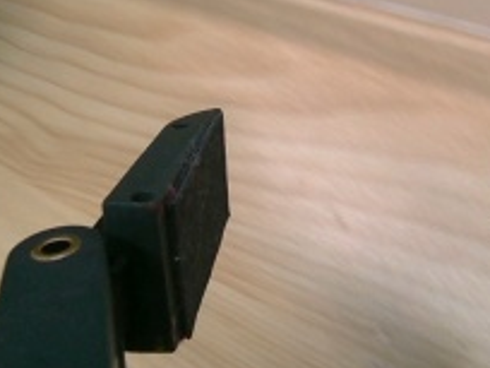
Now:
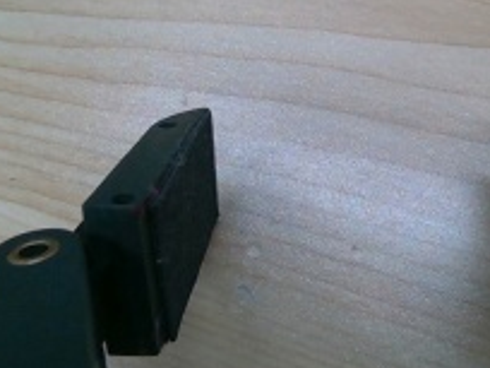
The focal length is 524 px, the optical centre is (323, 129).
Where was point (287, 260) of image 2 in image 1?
[403, 345]
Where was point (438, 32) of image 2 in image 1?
out of view
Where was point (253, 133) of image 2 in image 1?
[382, 241]
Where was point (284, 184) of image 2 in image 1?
[404, 284]
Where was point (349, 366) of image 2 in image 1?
out of view
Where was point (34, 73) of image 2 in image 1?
hidden
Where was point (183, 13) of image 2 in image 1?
[333, 139]
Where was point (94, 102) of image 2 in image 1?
[266, 204]
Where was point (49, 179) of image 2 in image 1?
[232, 259]
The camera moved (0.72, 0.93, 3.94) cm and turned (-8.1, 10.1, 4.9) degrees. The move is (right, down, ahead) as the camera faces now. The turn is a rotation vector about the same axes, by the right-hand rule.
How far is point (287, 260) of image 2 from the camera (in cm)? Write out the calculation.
In image 1: (403, 345)
Lens distortion: small
With the camera's turn undone = (403, 345) rotated by (8.1, -10.1, -4.9) degrees = (322, 257)
Disparity in x = 322 − 287 = 35 px
Pixels from centre = 322 − 323 = -1 px
Depth = (focal length × move right − pixels from centre × move ahead) / disparity = (524 × 0.72 − (-1) × 3.94) / 35 = (377.28 − (-3.94)) / 35 = 381.22 / 35 = 10.9 cm
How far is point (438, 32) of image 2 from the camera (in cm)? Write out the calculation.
In image 1: out of view, so can't triangulate
Estimated depth ≈ 12.8 cm
